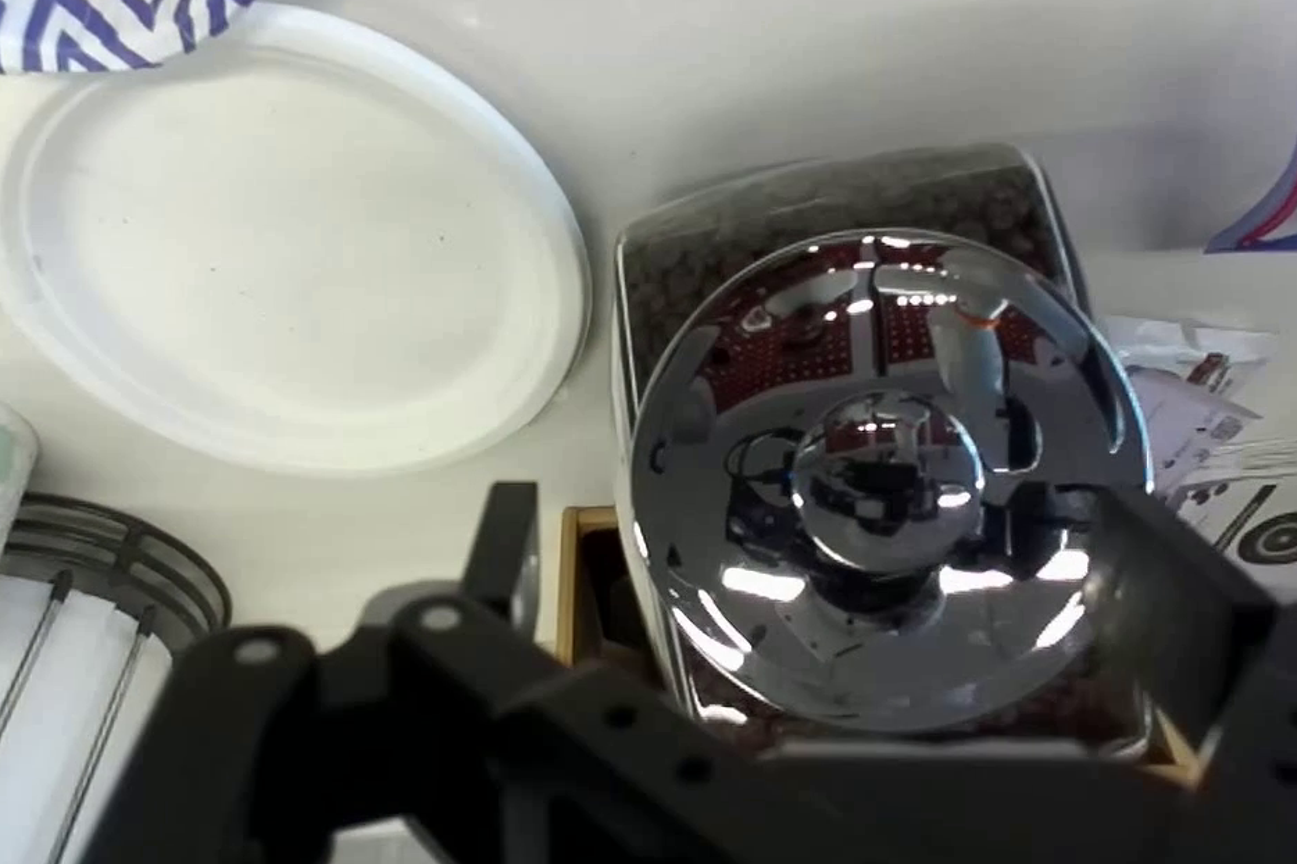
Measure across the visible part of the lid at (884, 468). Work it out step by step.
True span ≈ 12.8 cm
Edges: (794, 711), (970, 242)
Span in the image = √((970 − 794)² + (711 − 242)²) = 501 px
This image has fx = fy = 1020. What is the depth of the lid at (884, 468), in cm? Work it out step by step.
Distance from the camera = focal length × true span / span in the image = 1020 × 12.8 / 501 = 26.1 cm
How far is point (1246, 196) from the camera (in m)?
0.376
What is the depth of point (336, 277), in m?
0.405
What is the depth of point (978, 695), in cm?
26.0
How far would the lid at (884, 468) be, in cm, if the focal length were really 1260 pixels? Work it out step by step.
Distance from the camera = focal length × true span / span in the image = 1260 × 12.8 / 501 = 32.2 cm
